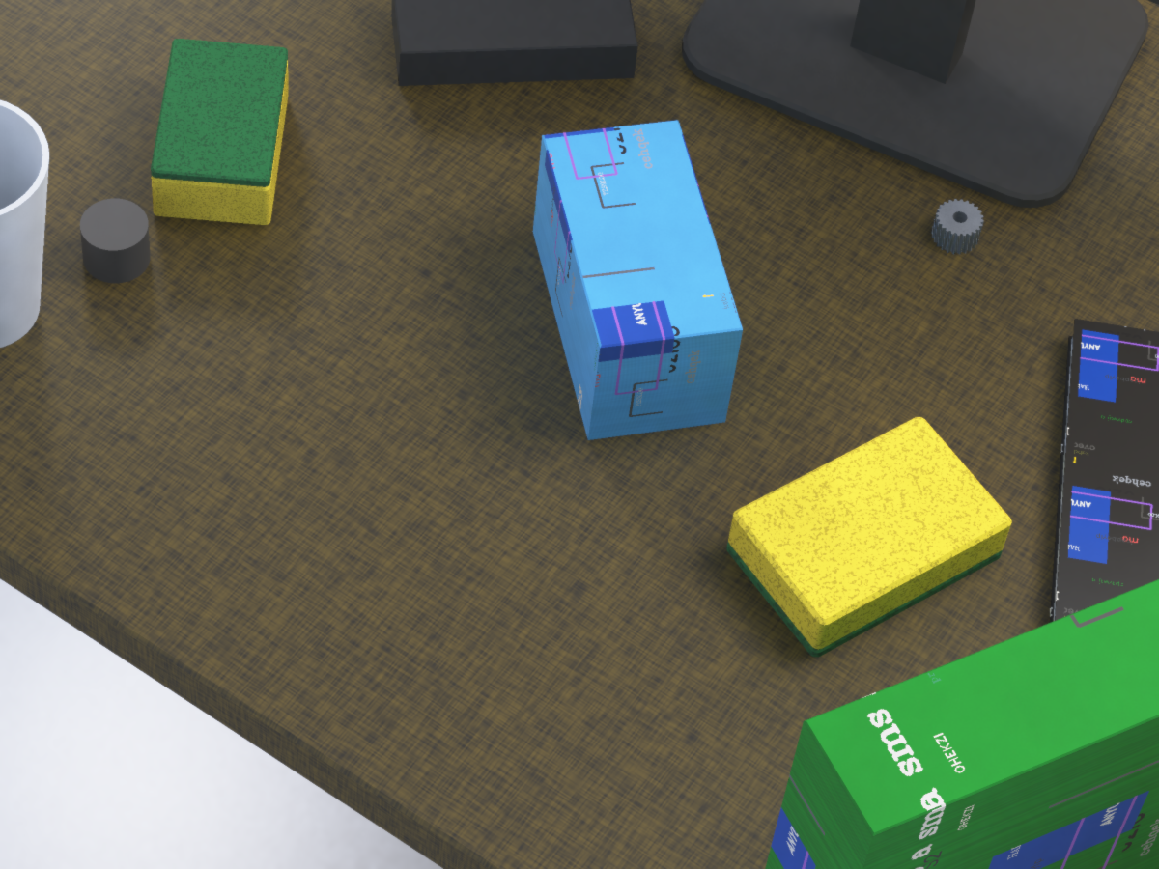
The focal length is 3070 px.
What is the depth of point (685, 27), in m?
1.650
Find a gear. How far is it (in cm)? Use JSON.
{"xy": [957, 226], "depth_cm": 156.2}
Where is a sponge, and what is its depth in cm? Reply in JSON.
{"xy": [220, 131], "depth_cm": 153.5}
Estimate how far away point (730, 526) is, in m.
1.461
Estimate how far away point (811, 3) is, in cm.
165.4
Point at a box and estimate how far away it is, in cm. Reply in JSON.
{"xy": [636, 280], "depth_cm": 144.8}
